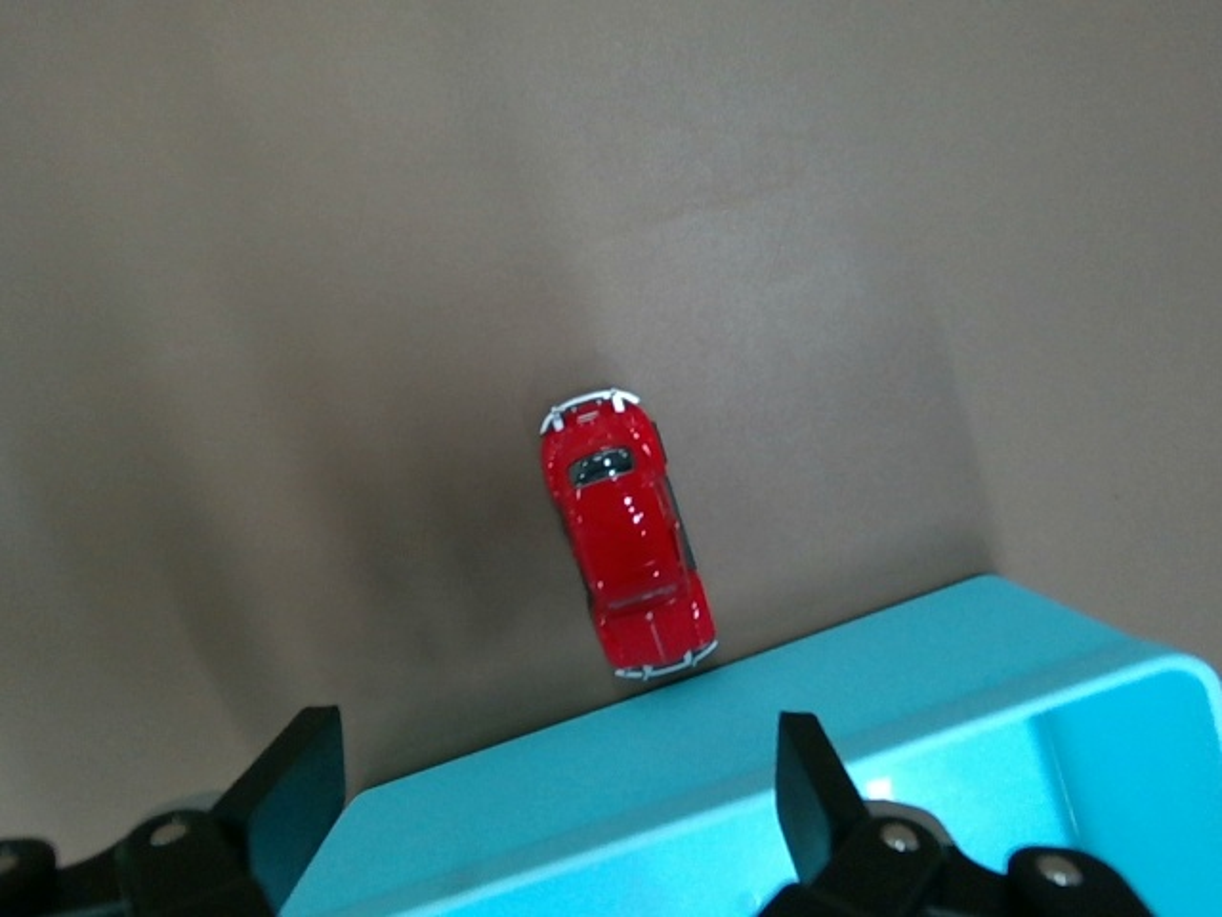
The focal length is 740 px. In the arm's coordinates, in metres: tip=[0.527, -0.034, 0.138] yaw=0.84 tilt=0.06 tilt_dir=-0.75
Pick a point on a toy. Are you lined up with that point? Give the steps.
Toy: pixel (604, 457)
Spot straight below the gripper: (583, 571)
Error right in the image ~ 0.009 m
Error up in the image ~ 0.041 m
Image right, in the arm's axes = (cos(yaw), sin(yaw)) = (cos(0.84), sin(0.84)) = (0.667, 0.745)
Image up, in the arm's axes = (-sin(yaw), cos(yaw)) = (-0.745, 0.667)
Move = error right * image right + error up * image up = 0.009 * (0.667, 0.745) + 0.041 * (-0.745, 0.667) = (-0.025, 0.034) m
New position = tip + move = (0.527, -0.034) + (-0.025, 0.034) = (0.502, 0.000) m
Distance to move = sqrt((-0.025)**2 + 0.034**2) = 0.042 m
Lined up (within 0.02 m)? 0.042 >= 0.02, so no
